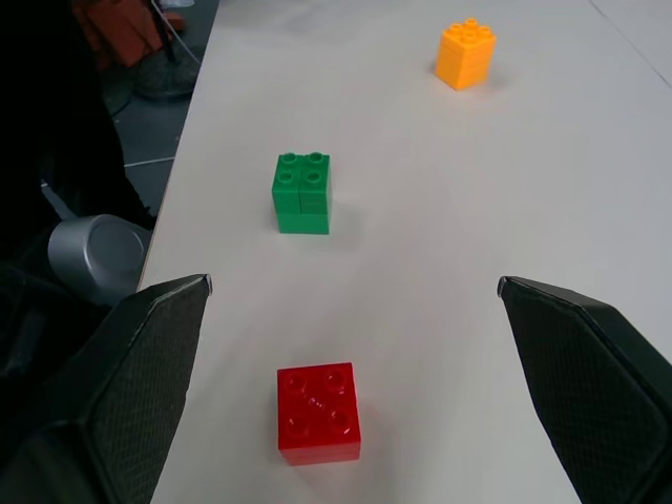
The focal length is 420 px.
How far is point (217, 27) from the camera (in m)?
0.428
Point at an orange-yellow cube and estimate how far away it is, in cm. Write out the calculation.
Position in the image: (467, 44)
Edges: (438, 47), (489, 60)
Apparent size = sqrt((489 - 438)^2 + (60 - 47)^2) = 53 px
Actual size ≈ 4.0 cm
Distance from the camera = focal length * actual size / apparent size = 420 * 4.0 / 53 = 31.7 cm
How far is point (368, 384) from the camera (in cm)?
19.2
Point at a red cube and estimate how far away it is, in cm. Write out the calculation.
Position in the image: (318, 420)
Edges: (278, 418), (356, 410)
Apparent size = sqrt((356 - 278)^2 + (418 - 410)^2) = 78 px
Actual size ≈ 2.9 cm
Distance from the camera = focal length * actual size / apparent size = 420 * 2.9 / 78 = 15.6 cm
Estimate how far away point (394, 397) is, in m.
0.188
